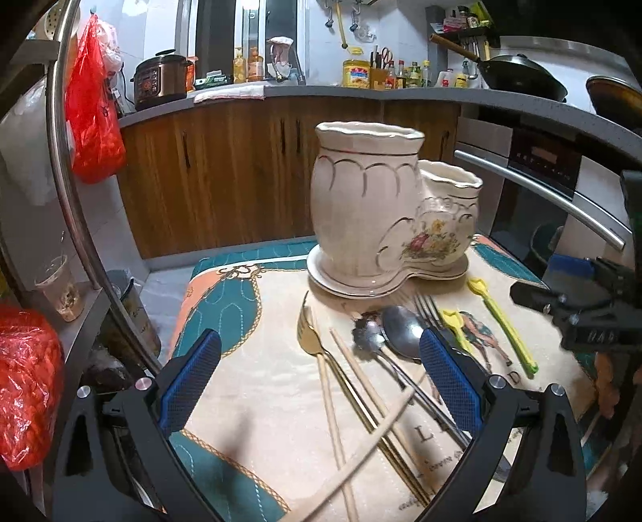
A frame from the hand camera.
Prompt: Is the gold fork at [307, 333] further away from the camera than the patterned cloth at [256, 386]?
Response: yes

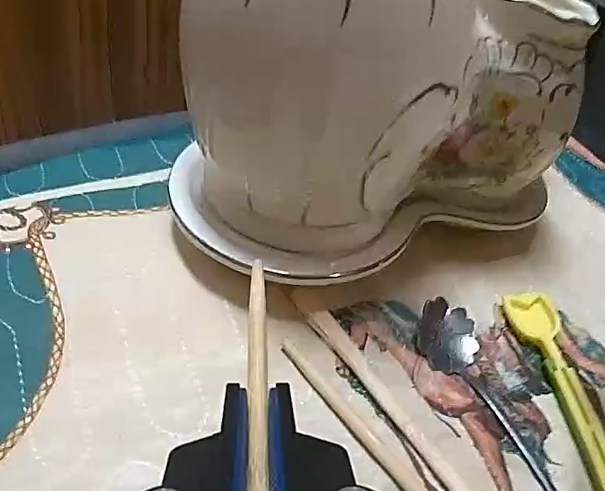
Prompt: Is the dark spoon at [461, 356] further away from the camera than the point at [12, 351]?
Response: yes

